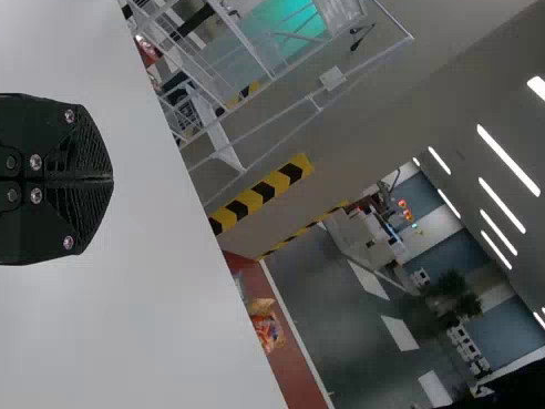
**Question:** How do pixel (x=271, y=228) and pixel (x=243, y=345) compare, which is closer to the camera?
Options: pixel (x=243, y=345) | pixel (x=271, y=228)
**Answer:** pixel (x=243, y=345)

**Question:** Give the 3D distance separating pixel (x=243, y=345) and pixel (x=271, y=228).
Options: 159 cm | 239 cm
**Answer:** 239 cm

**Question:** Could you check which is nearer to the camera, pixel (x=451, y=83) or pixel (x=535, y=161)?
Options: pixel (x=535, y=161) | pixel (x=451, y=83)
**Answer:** pixel (x=451, y=83)

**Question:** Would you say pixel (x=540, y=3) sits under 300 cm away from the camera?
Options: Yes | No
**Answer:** Yes

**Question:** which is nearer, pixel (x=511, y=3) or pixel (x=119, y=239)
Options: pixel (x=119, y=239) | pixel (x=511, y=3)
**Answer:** pixel (x=119, y=239)

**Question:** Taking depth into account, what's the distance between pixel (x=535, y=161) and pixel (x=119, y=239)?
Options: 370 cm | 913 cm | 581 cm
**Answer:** 581 cm

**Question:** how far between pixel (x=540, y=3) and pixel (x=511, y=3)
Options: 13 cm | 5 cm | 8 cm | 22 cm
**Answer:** 13 cm

